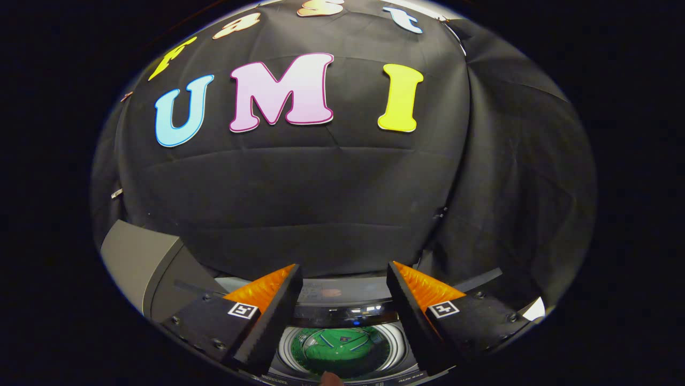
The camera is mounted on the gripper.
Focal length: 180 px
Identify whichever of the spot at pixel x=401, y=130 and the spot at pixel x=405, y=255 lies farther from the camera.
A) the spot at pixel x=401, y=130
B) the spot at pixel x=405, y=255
B) the spot at pixel x=405, y=255
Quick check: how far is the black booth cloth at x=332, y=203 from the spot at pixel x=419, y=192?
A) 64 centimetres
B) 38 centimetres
B) 38 centimetres
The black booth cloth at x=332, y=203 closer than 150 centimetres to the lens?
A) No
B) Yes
B) Yes
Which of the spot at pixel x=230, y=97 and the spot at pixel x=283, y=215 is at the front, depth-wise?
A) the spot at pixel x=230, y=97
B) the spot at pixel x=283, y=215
A) the spot at pixel x=230, y=97
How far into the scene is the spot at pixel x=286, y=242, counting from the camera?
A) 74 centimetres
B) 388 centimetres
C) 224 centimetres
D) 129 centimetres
A) 74 centimetres
